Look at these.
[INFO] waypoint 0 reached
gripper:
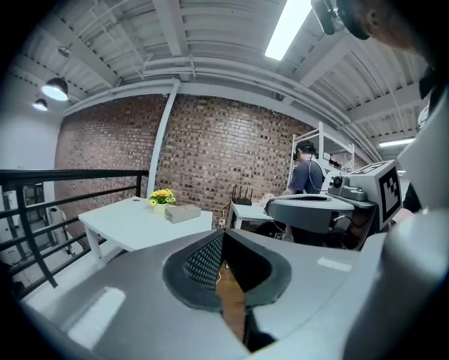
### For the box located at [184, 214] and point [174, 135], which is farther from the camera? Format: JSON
{"answer": "point [174, 135]"}

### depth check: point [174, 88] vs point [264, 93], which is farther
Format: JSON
{"answer": "point [264, 93]"}

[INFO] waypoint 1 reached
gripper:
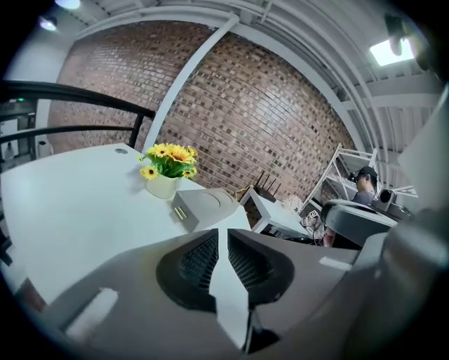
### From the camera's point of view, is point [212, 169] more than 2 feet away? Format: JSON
{"answer": true}

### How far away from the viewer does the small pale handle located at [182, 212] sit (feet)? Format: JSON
{"answer_ft": 0.9}

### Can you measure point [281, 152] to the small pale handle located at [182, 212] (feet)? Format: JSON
{"answer_ft": 4.1}

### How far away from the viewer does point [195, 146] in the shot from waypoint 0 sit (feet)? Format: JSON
{"answer_ft": 5.0}

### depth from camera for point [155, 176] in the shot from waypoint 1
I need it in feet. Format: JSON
{"answer_ft": 0.8}

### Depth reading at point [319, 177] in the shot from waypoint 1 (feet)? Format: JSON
{"answer_ft": 4.2}

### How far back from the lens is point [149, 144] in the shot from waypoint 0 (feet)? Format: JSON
{"answer_ft": 4.8}

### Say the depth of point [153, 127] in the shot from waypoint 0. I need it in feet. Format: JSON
{"answer_ft": 4.7}

